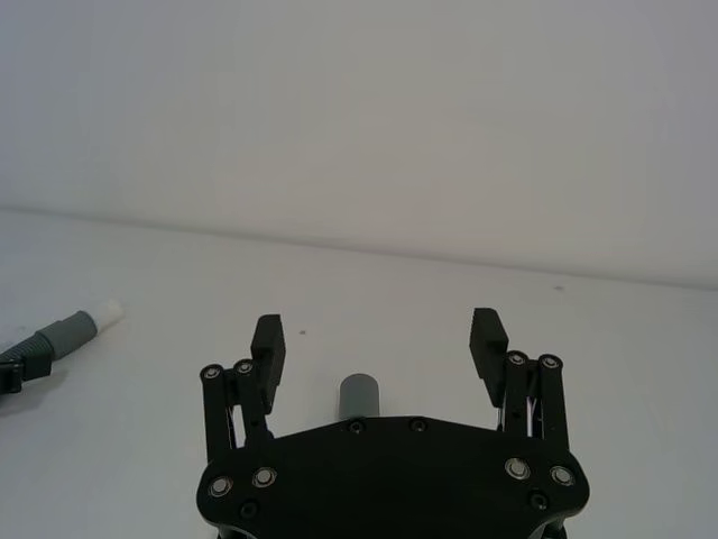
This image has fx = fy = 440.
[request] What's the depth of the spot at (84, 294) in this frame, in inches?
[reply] About 16.8 inches.
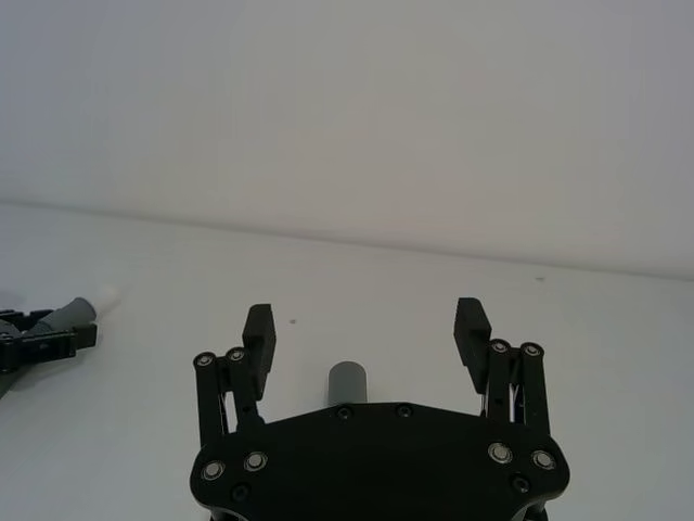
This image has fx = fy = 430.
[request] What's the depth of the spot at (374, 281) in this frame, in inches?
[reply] About 17.6 inches.
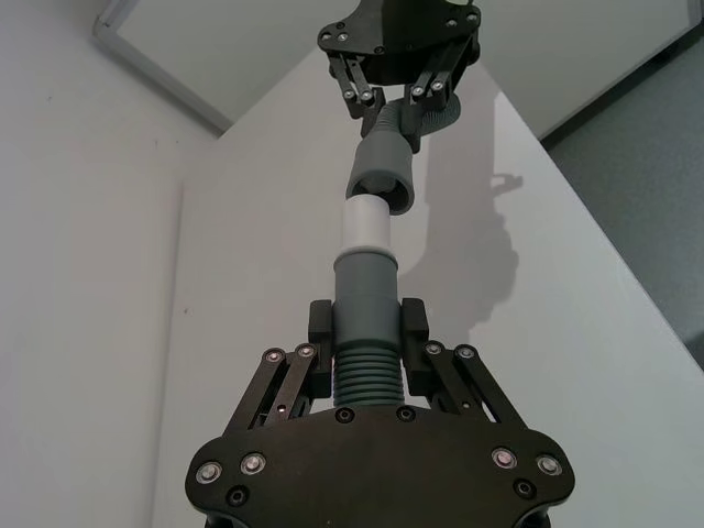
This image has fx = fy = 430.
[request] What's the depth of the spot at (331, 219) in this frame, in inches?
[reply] About 19.8 inches.
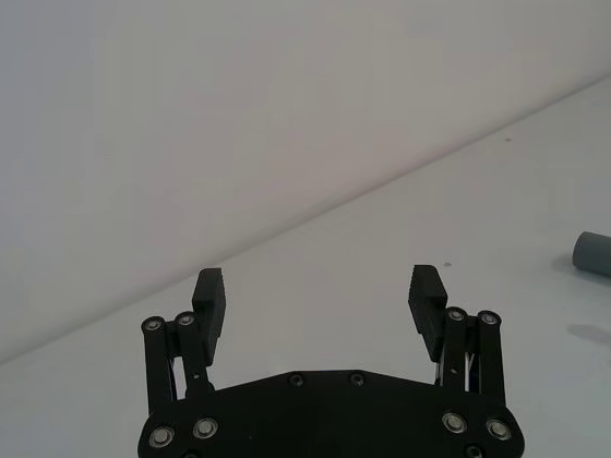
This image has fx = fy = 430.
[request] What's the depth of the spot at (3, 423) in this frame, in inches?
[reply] About 11.2 inches.
